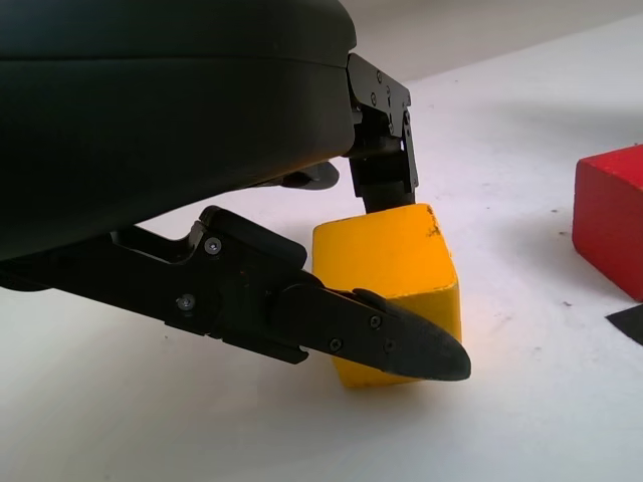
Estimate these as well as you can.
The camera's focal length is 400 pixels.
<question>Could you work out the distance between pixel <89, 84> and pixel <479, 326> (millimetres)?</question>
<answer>159</answer>
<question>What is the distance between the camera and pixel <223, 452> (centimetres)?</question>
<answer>14.7</answer>
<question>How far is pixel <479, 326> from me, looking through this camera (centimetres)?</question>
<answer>16.3</answer>
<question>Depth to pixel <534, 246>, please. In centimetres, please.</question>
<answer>19.8</answer>
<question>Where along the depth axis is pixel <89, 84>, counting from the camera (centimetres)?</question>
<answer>4.8</answer>
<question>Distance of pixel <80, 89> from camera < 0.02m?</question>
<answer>no</answer>
